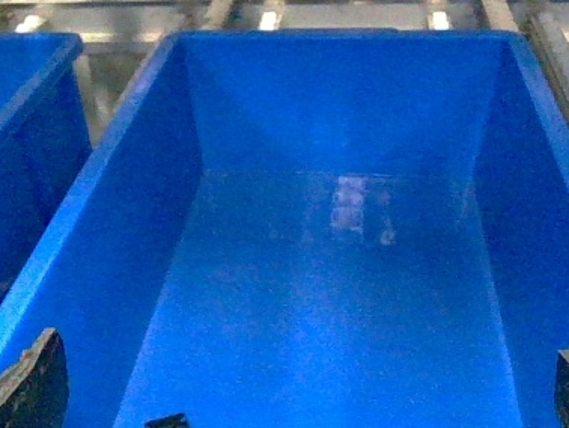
From this vantage point, how far off is point <434, 394>? 481mm.
Say whether point <187, 115> is located less than 1500mm from the camera that shot this. Yes.
What's the camera depth reading for point <297, 222>? 654mm.
Tell me the distance between the camera and point <434, 225>. 648mm.
Distance between point <359, 363> and point <212, 178> please 311mm.
